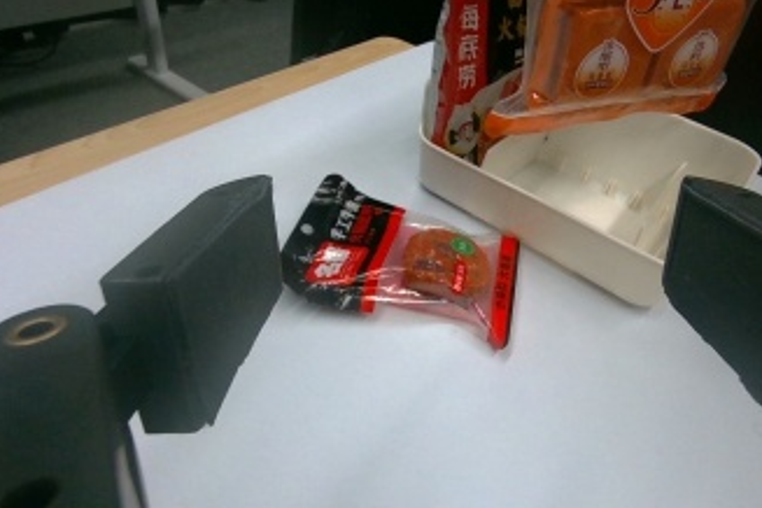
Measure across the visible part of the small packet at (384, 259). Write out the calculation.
Actual size ~ 15.1 cm
Endpoints: (297, 229), (510, 304)
Apparent size = sqrt((510 - 297)**2 + (304 - 229)**2) = 226 px
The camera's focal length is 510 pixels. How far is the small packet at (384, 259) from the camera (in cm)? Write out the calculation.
Depth = focal length * actual size / apparent size = 510 * 15.1 / 226 = 34.1 cm
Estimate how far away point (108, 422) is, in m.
0.050
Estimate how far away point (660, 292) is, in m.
0.338
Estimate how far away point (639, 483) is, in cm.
26.3
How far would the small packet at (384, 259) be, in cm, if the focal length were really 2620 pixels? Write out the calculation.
Depth = focal length * actual size / apparent size = 2620 * 15.1 / 226 = 175.1 cm
